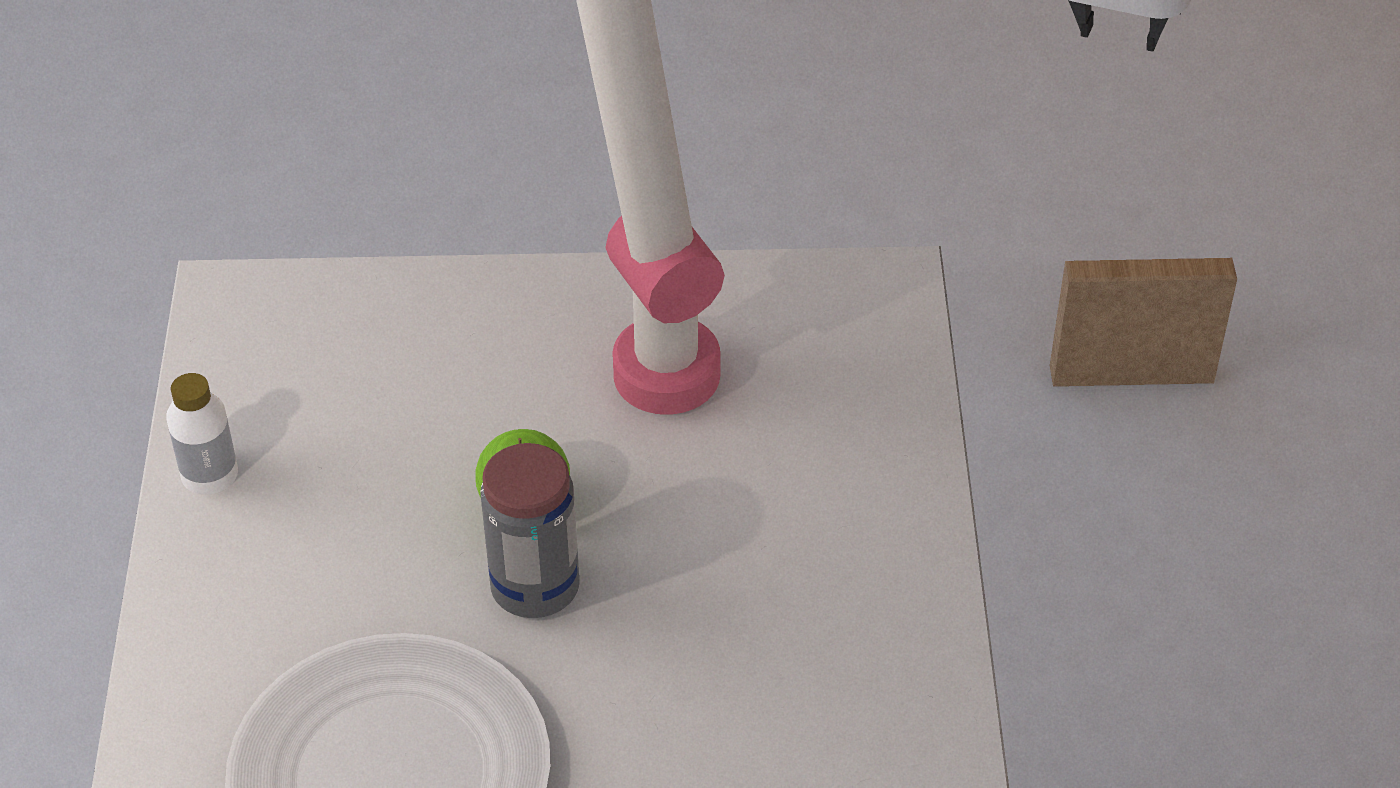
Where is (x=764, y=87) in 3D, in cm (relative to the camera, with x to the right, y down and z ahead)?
(9.8, -46.3, 375.5)

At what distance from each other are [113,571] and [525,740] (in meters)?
1.412

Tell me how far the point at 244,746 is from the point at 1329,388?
75.49 inches

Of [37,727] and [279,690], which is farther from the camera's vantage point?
[37,727]

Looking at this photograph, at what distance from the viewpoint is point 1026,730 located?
297.3 centimetres

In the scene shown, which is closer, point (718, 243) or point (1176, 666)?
point (1176, 666)

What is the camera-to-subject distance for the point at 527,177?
3.623m

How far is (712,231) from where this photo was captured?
11.636 ft

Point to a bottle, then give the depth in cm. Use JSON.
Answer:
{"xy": [200, 436], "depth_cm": 199.2}

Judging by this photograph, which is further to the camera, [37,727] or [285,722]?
[37,727]

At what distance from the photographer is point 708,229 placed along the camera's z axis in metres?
3.549

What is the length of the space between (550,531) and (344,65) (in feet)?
6.730

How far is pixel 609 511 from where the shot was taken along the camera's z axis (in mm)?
2031

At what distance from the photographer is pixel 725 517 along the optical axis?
6.649 feet

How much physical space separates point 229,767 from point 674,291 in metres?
0.511

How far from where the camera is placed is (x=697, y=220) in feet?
11.686

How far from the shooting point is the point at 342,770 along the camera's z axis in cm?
185.9

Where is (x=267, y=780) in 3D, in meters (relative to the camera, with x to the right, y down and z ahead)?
(-0.321, 0.287, 1.846)
